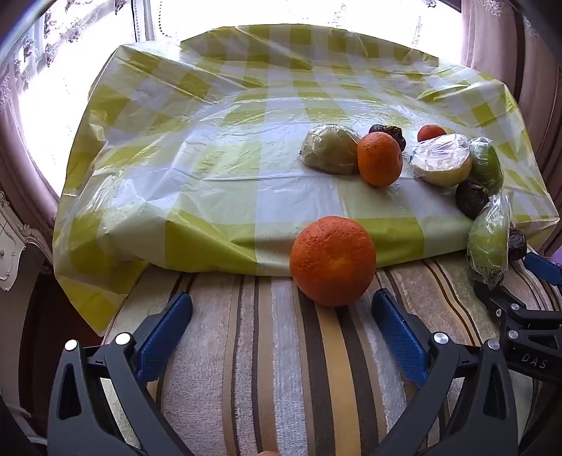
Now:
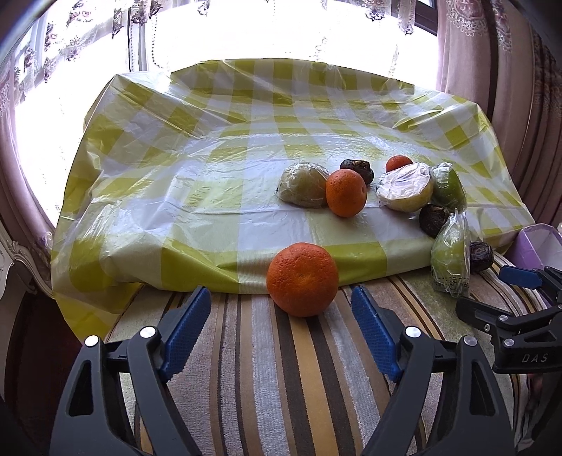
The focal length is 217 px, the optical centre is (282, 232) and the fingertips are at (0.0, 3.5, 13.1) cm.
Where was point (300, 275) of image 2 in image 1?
[332, 258]
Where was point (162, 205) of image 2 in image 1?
[168, 172]
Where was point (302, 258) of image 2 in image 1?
[334, 236]
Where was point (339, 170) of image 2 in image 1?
[372, 133]
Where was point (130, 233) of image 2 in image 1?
[131, 205]
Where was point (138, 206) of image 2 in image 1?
[142, 174]
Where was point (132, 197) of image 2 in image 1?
[136, 165]
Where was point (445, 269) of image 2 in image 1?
[485, 258]
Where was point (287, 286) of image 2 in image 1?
[316, 271]
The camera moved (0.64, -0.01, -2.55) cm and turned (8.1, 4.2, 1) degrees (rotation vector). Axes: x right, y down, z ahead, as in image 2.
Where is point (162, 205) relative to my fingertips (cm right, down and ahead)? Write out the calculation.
Match in image 1: (168, 172)
Lens distortion: too large to triangulate
Estimated depth ≈ 17.1 cm
Right of the camera ≈ -10.7 cm
Down from the camera ≈ -2.4 cm
From the fingertips = (right, down, depth) - fingertips = (-10.7, -2.4, 17.1) - (0.0, 3.5, 13.1) = (-10.7, -5.9, 4.0) cm
Between the fingers? no
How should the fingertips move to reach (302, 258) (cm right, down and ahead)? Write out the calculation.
Match in image 1: (334, 236)
Lens distortion: too large to triangulate
Estimated depth ≈ 12.1 cm
Right of the camera = (x - centre x) · depth / focal length = (302 - 282) · 12.1 / 217 = 1.1 cm
Down from the camera = (y - centre y) · depth / focal length = (258 - 232) · 12.1 / 217 = 1.4 cm
From the fingertips = (right, down, depth) - fingertips = (1.1, 1.4, 12.1) - (0.0, 3.5, 13.1) = (1.1, -2.1, -1.0) cm
Between the fingers? no
